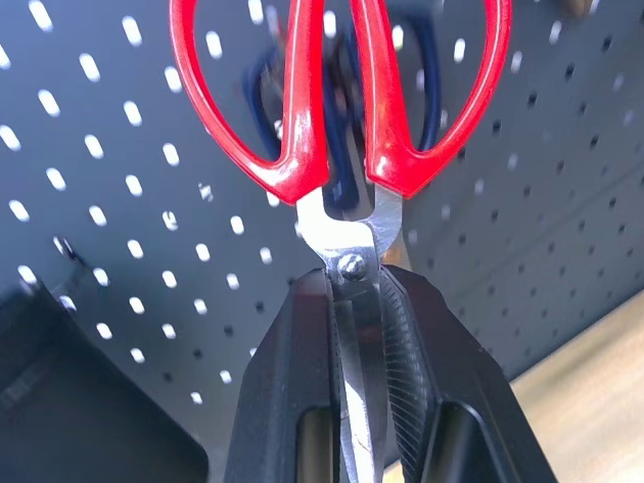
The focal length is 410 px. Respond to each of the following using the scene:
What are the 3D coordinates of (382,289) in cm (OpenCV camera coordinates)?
(1.4, 1.1, 9.3)

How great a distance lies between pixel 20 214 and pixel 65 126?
0.153 ft

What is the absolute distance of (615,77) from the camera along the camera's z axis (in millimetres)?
214

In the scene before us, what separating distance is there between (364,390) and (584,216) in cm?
22.6

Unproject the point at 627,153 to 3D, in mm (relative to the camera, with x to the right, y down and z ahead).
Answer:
(182, -53, 239)

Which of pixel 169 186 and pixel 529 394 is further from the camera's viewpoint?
pixel 529 394

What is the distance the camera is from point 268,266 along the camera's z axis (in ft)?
0.688

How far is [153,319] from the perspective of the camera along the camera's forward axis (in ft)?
0.691

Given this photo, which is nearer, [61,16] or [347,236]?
[347,236]

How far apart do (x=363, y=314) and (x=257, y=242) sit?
11.5 centimetres

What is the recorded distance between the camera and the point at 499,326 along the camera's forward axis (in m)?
0.281

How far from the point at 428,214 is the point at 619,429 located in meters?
0.179

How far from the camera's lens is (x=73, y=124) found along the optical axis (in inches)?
6.49

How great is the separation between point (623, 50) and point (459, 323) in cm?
22.0

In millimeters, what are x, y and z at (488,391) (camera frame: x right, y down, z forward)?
(26, 23, 62)

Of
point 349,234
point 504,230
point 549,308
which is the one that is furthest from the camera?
point 549,308

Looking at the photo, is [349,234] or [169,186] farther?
[169,186]

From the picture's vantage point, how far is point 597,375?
27.1 cm

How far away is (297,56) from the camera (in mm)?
87

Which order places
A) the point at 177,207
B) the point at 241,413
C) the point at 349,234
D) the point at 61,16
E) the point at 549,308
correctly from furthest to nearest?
the point at 549,308 → the point at 177,207 → the point at 61,16 → the point at 349,234 → the point at 241,413

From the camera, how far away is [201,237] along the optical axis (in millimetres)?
195

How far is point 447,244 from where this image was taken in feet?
0.781

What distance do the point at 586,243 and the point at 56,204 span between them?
30.5cm
